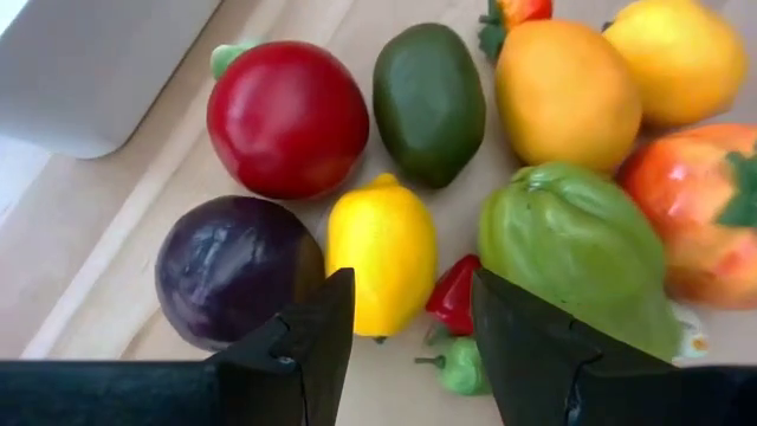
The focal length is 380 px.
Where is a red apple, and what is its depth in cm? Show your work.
Pixel: (288, 116)
Edge pixels: (225, 71), (350, 168)
Apparent size = sqrt((350 - 225)**2 + (168 - 71)**2) = 158 px
Actual size ~ 6.3 cm
Depth = focal length * actual size / apparent size = 380 * 6.3 / 158 = 15.2 cm
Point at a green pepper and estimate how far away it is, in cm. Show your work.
Pixel: (581, 247)
Edge pixels: (491, 194), (663, 287)
Apparent size = sqrt((663 - 491)**2 + (287 - 194)**2) = 196 px
Actual size ~ 6.9 cm
Depth = focal length * actual size / apparent size = 380 * 6.9 / 196 = 13.4 cm
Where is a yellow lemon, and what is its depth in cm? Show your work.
Pixel: (381, 251)
Edge pixels: (352, 191), (414, 317)
Apparent size = sqrt((414 - 352)**2 + (317 - 191)**2) = 140 px
Actual size ~ 6.0 cm
Depth = focal length * actual size / apparent size = 380 * 6.0 / 140 = 16.3 cm
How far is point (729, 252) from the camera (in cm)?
14.2
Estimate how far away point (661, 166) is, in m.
0.157
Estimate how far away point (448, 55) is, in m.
0.166
